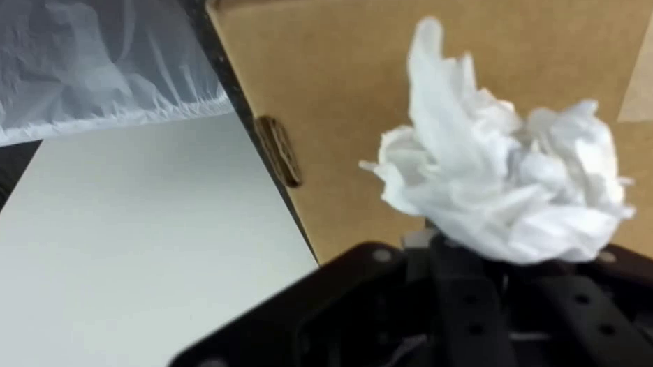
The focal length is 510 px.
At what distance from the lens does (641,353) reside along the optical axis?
80 mm

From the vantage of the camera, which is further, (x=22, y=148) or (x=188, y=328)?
(x=22, y=148)

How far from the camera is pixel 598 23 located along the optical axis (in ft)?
0.440

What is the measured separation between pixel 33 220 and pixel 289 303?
83.5 centimetres

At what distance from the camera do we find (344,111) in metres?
0.168

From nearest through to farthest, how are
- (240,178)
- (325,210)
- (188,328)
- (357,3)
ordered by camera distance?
(357,3)
(325,210)
(188,328)
(240,178)

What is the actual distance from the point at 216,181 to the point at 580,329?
2.303 feet

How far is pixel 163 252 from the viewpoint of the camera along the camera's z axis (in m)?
0.708

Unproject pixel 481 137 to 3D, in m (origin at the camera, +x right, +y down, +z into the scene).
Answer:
(0.035, -0.010, 0.114)

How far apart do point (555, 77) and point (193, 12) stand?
0.164m

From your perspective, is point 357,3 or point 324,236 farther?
point 324,236

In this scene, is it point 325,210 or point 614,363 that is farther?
point 325,210

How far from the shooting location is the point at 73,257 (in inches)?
29.42

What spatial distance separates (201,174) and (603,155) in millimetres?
705

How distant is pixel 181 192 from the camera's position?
0.765 m

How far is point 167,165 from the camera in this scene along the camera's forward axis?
807mm

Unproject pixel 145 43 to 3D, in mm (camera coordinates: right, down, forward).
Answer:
(-184, -144, 538)

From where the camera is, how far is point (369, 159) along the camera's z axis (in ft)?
0.606

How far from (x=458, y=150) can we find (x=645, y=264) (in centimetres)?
5.1

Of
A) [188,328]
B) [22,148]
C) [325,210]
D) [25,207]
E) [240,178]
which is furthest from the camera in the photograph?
[22,148]

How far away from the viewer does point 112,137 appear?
88.4 cm

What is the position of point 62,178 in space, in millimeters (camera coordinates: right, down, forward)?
(-421, -8, 860)
